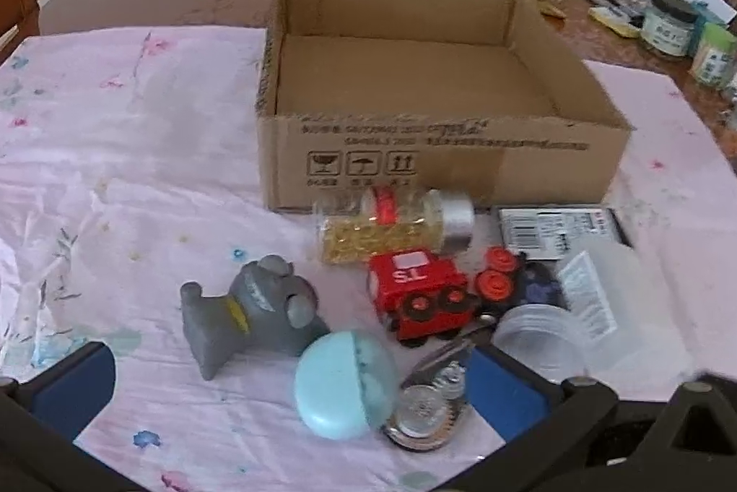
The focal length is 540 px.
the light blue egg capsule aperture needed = 52 millimeters
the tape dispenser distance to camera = 252 millimeters
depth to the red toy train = 284 millimeters
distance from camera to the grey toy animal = 264 millimeters
